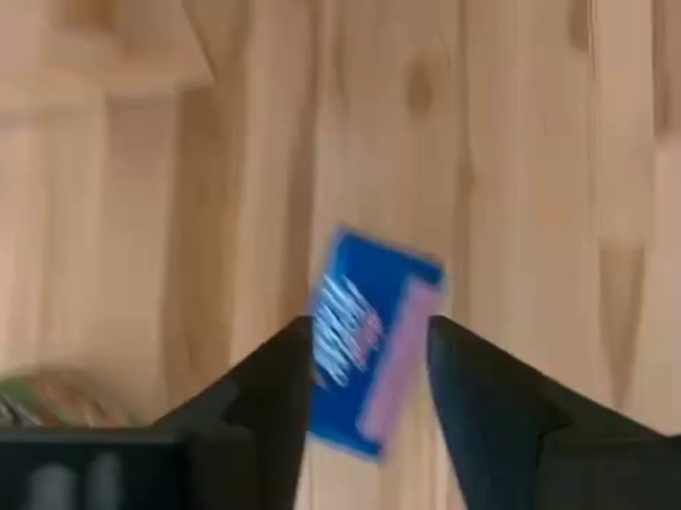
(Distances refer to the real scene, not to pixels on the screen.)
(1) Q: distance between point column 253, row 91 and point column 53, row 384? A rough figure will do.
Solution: About 20 cm
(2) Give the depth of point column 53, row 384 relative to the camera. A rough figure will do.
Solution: About 24 cm
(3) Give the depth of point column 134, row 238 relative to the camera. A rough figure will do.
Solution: About 28 cm
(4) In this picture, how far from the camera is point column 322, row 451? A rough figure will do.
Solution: About 27 cm
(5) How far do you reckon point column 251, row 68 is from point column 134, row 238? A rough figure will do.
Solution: About 13 cm
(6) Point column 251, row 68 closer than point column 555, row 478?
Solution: No
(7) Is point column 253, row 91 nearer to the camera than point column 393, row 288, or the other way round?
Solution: Point column 393, row 288
